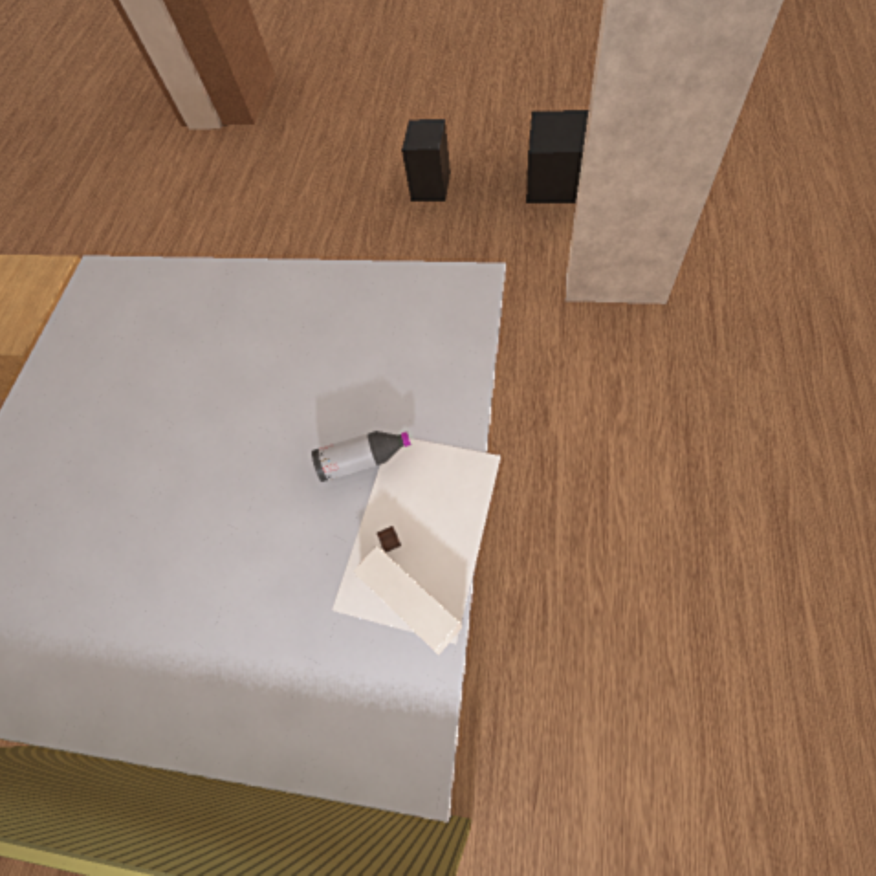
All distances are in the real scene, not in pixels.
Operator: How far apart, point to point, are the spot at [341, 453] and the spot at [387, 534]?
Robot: 18.3 centimeters
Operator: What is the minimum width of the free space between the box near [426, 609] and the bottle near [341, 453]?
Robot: 17.1 centimeters
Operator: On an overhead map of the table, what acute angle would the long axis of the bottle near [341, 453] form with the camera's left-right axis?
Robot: 16°
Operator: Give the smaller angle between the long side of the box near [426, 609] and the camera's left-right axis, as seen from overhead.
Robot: 42°
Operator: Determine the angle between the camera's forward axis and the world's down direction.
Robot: 27°
